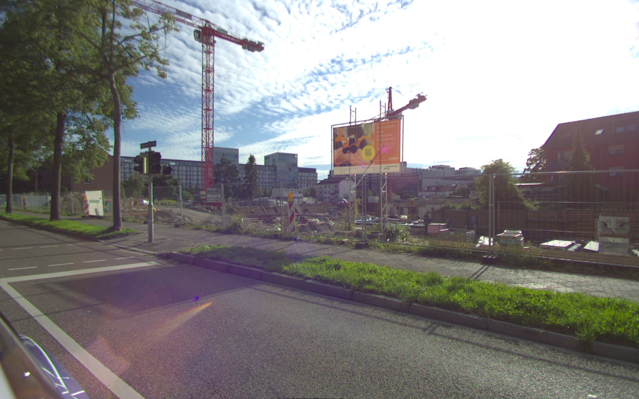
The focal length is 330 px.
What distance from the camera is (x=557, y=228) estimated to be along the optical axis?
114 ft

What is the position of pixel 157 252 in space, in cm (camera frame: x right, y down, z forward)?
(-468, 156, 991)

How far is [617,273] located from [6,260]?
13.7 metres

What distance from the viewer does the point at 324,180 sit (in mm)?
10697

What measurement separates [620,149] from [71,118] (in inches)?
2308

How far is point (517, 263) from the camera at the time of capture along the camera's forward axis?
7238 mm

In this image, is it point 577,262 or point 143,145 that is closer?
point 577,262

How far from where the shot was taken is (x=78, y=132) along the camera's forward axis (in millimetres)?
19095

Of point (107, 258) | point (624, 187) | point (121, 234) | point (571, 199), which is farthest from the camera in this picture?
point (624, 187)

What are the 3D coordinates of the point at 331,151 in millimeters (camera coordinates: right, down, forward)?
(722, -1902, 13705)

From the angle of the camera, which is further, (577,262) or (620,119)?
(620,119)

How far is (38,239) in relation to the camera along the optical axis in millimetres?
13023

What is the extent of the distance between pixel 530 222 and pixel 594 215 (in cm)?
543

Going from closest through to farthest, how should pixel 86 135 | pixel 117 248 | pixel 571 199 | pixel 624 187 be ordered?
pixel 117 248 < pixel 86 135 < pixel 571 199 < pixel 624 187

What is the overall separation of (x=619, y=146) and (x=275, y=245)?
53.0 m

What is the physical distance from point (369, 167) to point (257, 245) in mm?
5291

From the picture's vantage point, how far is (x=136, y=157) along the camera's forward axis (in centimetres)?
1167

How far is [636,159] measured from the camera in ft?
137

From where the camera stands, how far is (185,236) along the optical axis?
40.9ft

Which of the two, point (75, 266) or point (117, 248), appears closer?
point (75, 266)

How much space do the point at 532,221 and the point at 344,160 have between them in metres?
32.2

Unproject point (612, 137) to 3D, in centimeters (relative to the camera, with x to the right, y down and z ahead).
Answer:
(3978, -795, 4425)

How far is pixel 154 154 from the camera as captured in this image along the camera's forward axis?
1132cm
